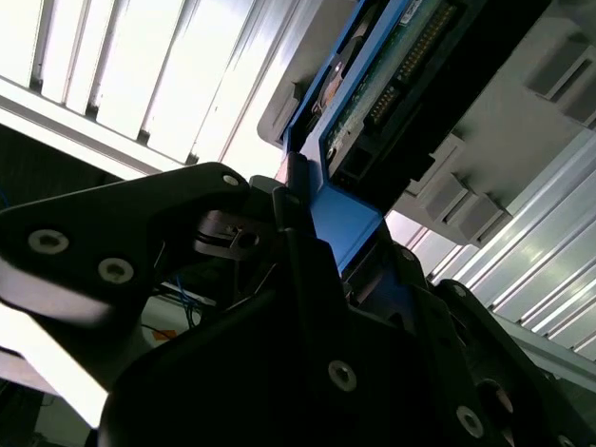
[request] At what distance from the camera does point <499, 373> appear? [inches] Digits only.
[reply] 3.9
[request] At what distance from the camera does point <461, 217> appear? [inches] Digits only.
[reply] 11.9
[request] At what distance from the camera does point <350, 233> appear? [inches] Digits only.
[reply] 5.2
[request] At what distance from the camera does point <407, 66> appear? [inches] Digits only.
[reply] 4.4
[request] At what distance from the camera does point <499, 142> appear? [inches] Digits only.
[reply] 10.9
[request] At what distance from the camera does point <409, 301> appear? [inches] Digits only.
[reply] 3.9
